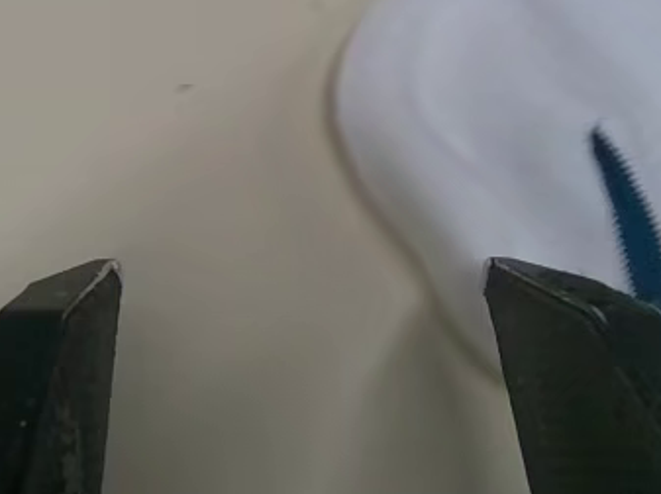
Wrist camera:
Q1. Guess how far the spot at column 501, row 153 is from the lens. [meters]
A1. 0.132

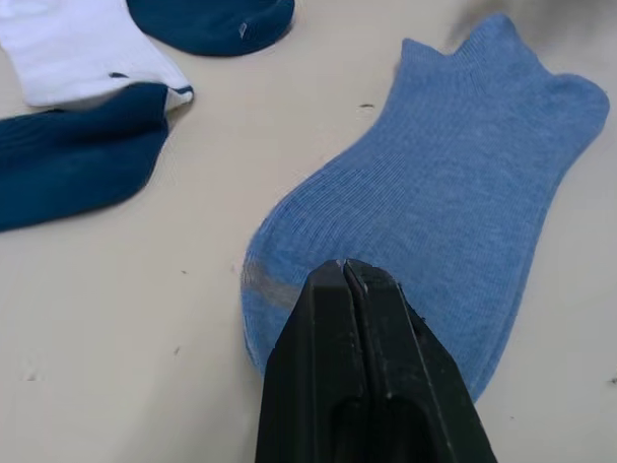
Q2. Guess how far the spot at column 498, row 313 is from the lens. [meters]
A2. 0.118

